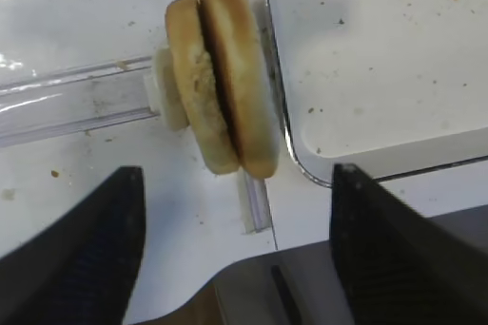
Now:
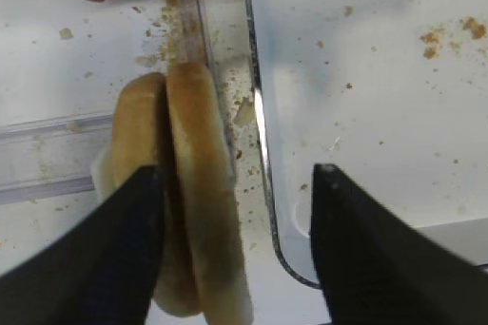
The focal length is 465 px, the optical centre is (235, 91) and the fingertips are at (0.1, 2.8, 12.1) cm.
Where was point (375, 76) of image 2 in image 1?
[361, 12]
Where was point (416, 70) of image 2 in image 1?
[393, 6]
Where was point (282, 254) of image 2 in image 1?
[297, 157]
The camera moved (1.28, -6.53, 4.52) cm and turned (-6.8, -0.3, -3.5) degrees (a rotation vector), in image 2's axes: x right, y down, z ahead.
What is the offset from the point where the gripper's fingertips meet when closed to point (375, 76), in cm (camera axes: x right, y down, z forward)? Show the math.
Same point in image 1: (361, 12)
Lens distortion: small
Without the rotation = (361, 12) rotated by (6.8, 0.3, 3.5) degrees = (373, -38)
Disparity in y = -38 - 76 = -114 px
Pixels from centre = -38 - 91 = -129 px
Depth = (focal length * move down - pixels from centre * move ahead) / disparity = (465 * (-6.53) - (-129) * 4.52) / (-114) = (-3036.45 - (-583.08)) / (-114) = -2453.37 / (-114) = 21.5 cm
Right of the camera = (x - centre x) * depth / focal length = (375 - 235) * 21.5 / 465 = 6.5 cm
Down from the camera = (y - centre y) * depth / focal length = (76 - 91) * 21.5 / 465 = -0.7 cm
Offset = (right, down, depth) - fingertips = (6.5, -0.7, 21.5) - (0.1, 2.8, 12.1) = (6.4, -3.5, 9.4) cm
Between the fingers? no
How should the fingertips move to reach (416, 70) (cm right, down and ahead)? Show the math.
Same point in image 1: (393, 6)
Lens distortion: small
Without the rotation = (393, 6) rotated by (6.8, 0.3, 3.5) degrees = (407, -42)
Disparity in y = -42 - 70 = -112 px
Pixels from centre = -42 - 91 = -133 px
Depth = (focal length * move down - pixels from centre * move ahead) / disparity = (465 * (-6.53) - (-133) * 4.52) / (-112) = (-3036.45 - (-601.16)) / (-112) = -2435.29 / (-112) = 21.7 cm
Right of the camera = (x - centre x) * depth / focal length = (416 - 235) * 21.7 / 465 = 8.4 cm
Down from the camera = (y - centre y) * depth / focal length = (70 - 91) * 21.7 / 465 = -1.0 cm
Offset = (right, down, depth) - fingertips = (8.4, -1.0, 21.7) - (0.1, 2.8, 12.1) = (8.3, -3.8, 9.6) cm
Between the fingers? no
